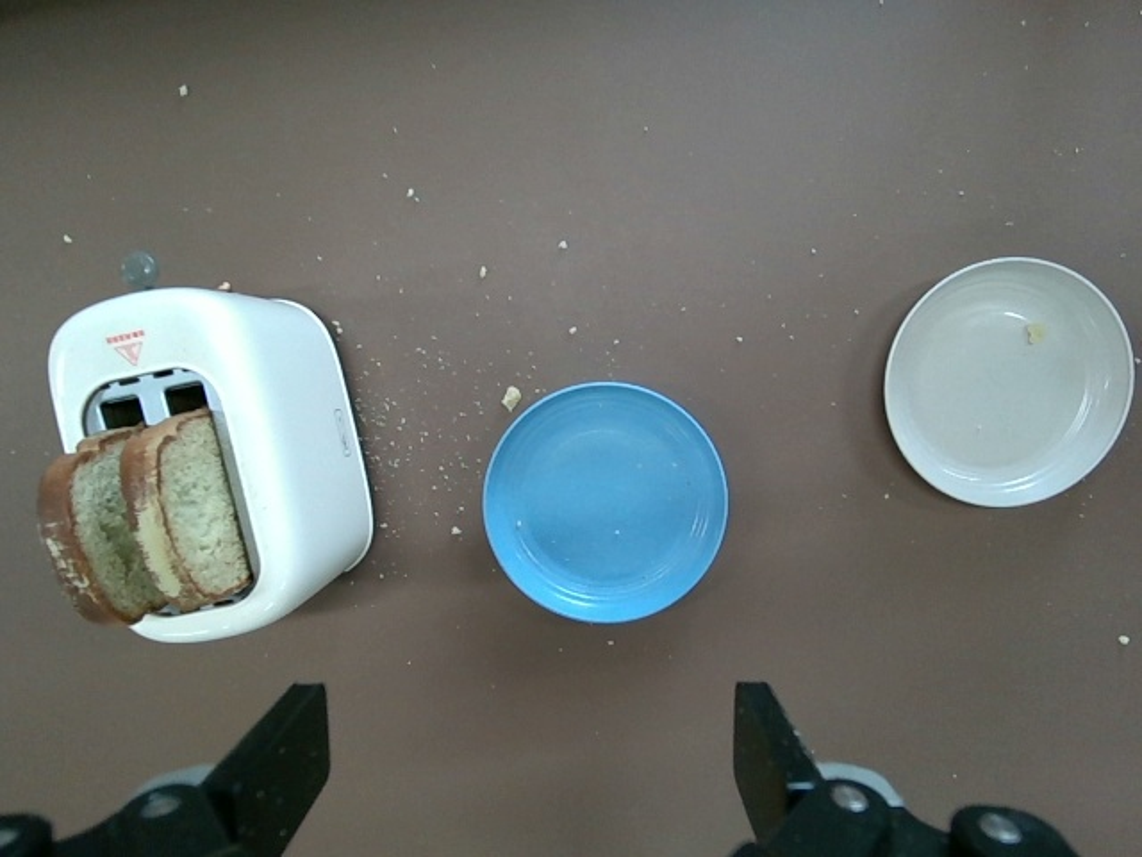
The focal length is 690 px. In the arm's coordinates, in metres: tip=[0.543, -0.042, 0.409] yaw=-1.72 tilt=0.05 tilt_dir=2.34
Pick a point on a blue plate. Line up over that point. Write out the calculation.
Blue plate: at (604, 486)
Where the gripper would land: (580, 447)
Offset right in the picture ≈ 0.019 m
Offset up in the picture ≈ -0.034 m
Picture right, in the arm's axes = (cos(yaw), sin(yaw)) = (cos(-1.72), sin(-1.72)) = (-0.149, -0.989)
Picture up, in the arm's axes = (-sin(yaw), cos(yaw)) = (0.989, -0.149)
Move = offset right * picture right + offset up * picture up = 0.019 * (-0.149, -0.989) + (-0.034) * (0.989, -0.149) = (-0.036, -0.014) m
Goal = tip + move = (0.543, -0.042) + (-0.036, -0.014) = (0.507, -0.056) m
Distance to move = sqrt((-0.036)^2 + (-0.014)^2) = 0.039 m
Lined up before moving (within 0.02 m)? 0.039 >= 0.02, so no
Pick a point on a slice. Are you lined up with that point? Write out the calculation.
Slice: at (172, 472)
Where the gripper would land: (580, 447)
Offset right in the picture ≈ -0.214 m
Offset up in the picture ≈ 0.020 m, after correcting for the viewing angle (in raw pixels, the point is below the landing spot)
Picture right, in the arm's axes = (cos(yaw), sin(yaw)) = (cos(-1.72), sin(-1.72)) = (-0.149, -0.989)
Picture up, in the arm's axes = (-sin(yaw), cos(yaw)) = (0.989, -0.149)
Move = offset right * picture right + offset up * picture up = -0.214 * (-0.149, -0.989) + 0.020 * (0.989, -0.149) = (0.052, 0.209) m
Goal = tip + move = (0.543, -0.042) + (0.052, 0.209) = (0.595, 0.167) m
Distance to move = sqrt(0.052^2 + 0.209^2) = 0.215 m
Lined up (within 0.02 m)? 0.215 >= 0.02, so no
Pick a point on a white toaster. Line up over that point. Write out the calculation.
White toaster: at (136, 357)
Where the gripper would land: (580, 447)
Offset right in the picture ≈ -0.262 m
Offset up in the picture ≈ 0.082 m
Picture right, in the arm's axes = (cos(yaw), sin(yaw)) = (cos(-1.72), sin(-1.72)) = (-0.149, -0.989)
Picture up, in the arm's axes = (-sin(yaw), cos(yaw)) = (0.989, -0.149)
Move = offset right * picture right + offset up * picture up = -0.262 * (-0.149, -0.989) + 0.082 * (0.989, -0.149) = (0.120, 0.247) m
Goal = tip + move = (0.543, -0.042) + (0.120, 0.247) = (0.663, 0.205) m
Distance to move = sqrt(0.120^2 + 0.247^2) = 0.275 m
Lined up before moving (within 0.02 m)? 0.275 >= 0.02, so no
